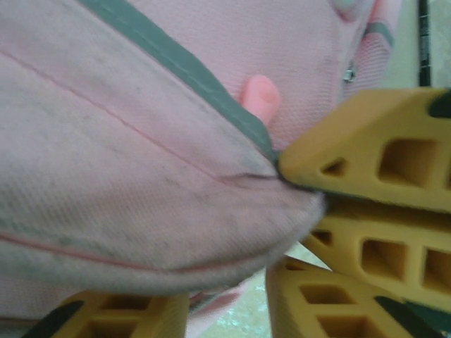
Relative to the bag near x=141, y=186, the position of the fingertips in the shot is lower.
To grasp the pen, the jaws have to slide right.
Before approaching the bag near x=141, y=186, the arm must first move 0.7 inches to the left and 1.7 inches up.
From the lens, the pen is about 13.0 inches away.
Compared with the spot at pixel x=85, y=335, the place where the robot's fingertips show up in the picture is higher.
